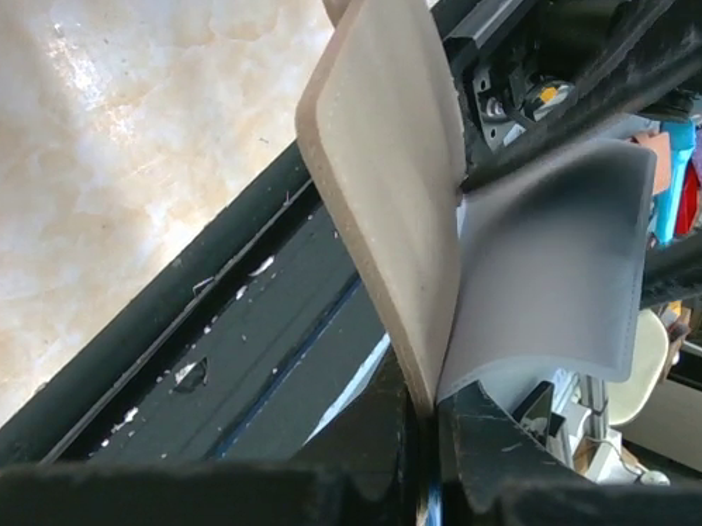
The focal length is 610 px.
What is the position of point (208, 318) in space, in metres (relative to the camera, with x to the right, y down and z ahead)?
(-0.066, 0.027, 0.298)

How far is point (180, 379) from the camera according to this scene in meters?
0.292

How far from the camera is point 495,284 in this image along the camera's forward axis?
0.366 ft

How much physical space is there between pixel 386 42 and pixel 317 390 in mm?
284

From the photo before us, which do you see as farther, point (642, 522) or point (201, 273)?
point (201, 273)

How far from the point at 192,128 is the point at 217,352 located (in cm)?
10.8

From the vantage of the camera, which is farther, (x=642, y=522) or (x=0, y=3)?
(x=0, y=3)

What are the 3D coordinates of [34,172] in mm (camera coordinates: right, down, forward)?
(-106, -31, 221)

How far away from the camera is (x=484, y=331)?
4.10 inches

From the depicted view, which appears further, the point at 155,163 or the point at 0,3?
the point at 155,163

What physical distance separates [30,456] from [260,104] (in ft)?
0.569

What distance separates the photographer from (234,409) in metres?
0.324

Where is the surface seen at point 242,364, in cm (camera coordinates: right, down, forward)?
(-5.5, 5.3, 32.0)

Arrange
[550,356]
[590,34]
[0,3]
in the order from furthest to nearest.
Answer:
[590,34], [0,3], [550,356]

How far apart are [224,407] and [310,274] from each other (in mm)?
82

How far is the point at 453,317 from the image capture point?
0.365ft

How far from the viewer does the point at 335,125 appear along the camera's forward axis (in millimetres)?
83

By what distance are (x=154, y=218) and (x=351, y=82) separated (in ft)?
0.614

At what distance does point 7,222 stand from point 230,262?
10.1cm

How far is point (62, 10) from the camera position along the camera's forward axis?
0.213 metres

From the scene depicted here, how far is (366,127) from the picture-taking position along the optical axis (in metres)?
0.092

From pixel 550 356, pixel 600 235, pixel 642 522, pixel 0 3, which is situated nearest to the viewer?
pixel 642 522

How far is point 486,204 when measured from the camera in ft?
0.431
